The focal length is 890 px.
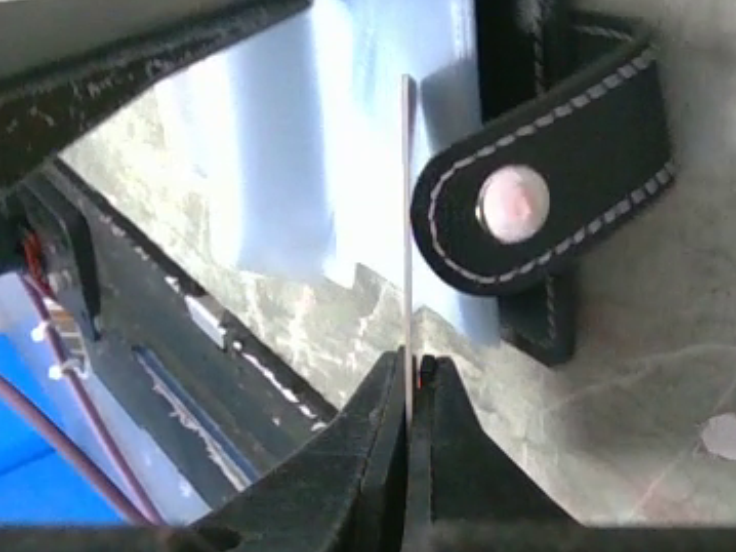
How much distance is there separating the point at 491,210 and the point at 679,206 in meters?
0.037

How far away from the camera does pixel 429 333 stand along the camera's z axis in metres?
0.203

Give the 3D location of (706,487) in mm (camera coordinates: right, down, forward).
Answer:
(57, 35, 145)

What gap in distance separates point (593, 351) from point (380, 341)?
77 mm

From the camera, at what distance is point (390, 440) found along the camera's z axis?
0.103 metres

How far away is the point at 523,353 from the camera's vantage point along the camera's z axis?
17.5 centimetres

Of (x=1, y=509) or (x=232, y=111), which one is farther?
(x=1, y=509)

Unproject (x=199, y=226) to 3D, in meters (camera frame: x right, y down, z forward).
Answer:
(-0.055, -0.017, 0.302)

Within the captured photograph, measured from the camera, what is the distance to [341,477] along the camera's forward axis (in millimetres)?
91

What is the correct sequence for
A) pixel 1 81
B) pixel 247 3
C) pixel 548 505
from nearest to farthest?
pixel 548 505, pixel 1 81, pixel 247 3

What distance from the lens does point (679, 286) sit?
5.29 inches

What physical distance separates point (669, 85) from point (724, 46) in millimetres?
11

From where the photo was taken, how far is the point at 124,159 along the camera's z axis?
0.343 metres

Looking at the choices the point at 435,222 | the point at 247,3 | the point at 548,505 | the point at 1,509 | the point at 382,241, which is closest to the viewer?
the point at 548,505

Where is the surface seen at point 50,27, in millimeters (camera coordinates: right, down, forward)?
(-53, -42, 154)

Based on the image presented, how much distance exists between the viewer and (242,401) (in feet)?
1.079

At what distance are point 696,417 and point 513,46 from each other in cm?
6.7

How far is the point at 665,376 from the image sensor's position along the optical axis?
144 millimetres

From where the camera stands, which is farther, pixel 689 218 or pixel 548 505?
pixel 689 218

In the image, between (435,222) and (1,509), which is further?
(1,509)

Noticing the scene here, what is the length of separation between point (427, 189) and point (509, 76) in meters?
0.040

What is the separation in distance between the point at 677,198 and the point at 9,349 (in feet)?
2.108

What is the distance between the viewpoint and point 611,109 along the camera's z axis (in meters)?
0.113
